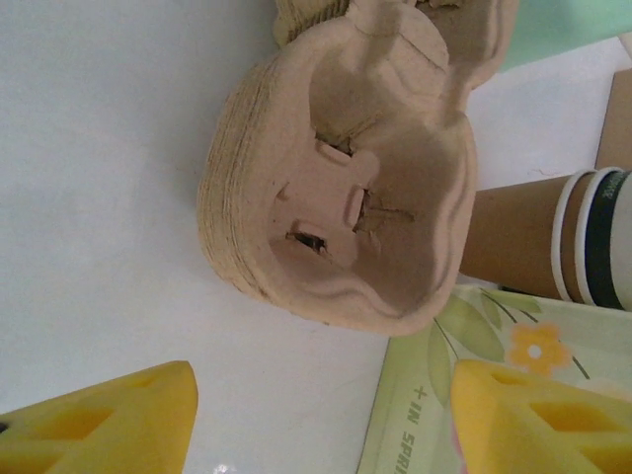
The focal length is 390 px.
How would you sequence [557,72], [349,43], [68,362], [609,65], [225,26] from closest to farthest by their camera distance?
[349,43] → [68,362] → [225,26] → [557,72] → [609,65]

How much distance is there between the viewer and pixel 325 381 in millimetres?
239

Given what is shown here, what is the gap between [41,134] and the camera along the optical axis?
0.492 ft

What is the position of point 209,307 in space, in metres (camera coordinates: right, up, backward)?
(-0.053, -0.035, -0.194)

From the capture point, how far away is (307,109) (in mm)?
122

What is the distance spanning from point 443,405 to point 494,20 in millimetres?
201

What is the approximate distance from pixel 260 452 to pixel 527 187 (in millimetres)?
227

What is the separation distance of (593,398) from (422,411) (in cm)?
17.8

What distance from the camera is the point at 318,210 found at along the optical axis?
0.174 meters

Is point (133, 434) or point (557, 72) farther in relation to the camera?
point (557, 72)

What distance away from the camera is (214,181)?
0.130 m

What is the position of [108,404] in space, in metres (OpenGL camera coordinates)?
(-0.039, -0.031, -0.071)

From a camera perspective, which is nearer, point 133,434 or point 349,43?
point 133,434

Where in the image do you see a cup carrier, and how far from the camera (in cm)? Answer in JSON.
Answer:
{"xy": [346, 197], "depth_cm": 18.2}

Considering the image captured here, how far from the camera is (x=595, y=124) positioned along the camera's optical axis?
0.458 m

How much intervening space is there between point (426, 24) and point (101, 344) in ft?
0.613

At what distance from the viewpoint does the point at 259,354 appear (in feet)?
0.692

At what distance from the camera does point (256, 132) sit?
0.373 feet
